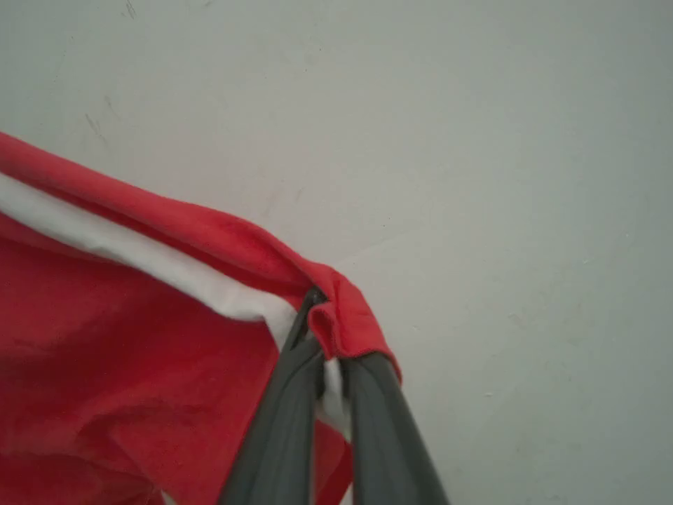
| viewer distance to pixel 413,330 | 9.5 in. |
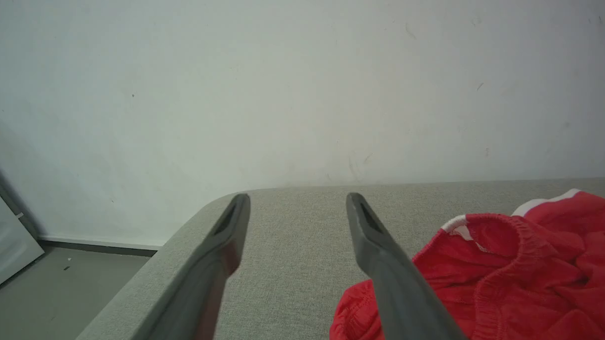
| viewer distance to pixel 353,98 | 18.6 in. |
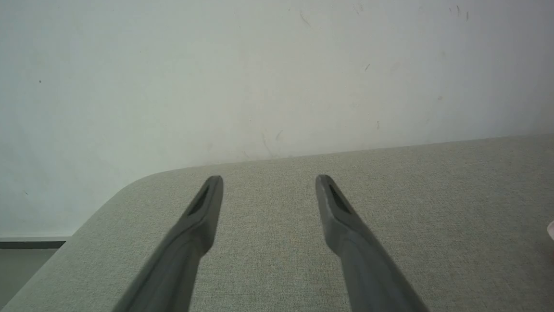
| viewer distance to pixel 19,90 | 20.9 in. |
